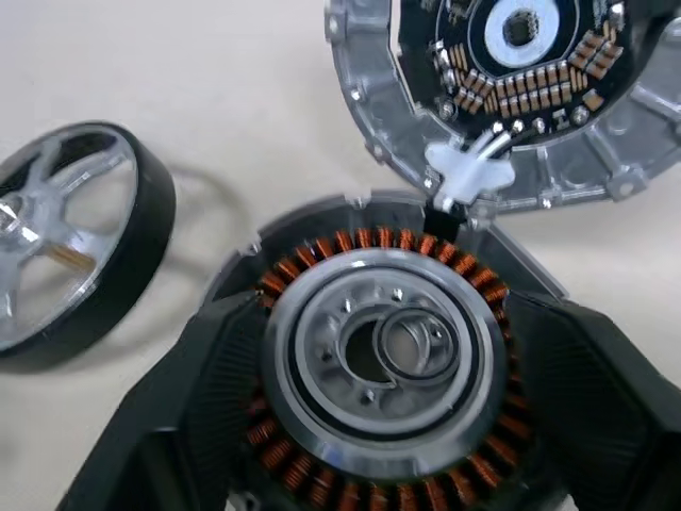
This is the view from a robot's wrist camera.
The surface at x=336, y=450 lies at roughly 4 in from the camera.
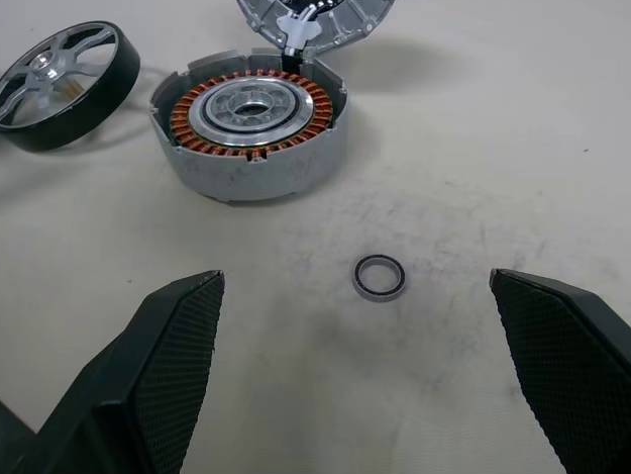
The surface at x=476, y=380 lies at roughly 5 in from the camera.
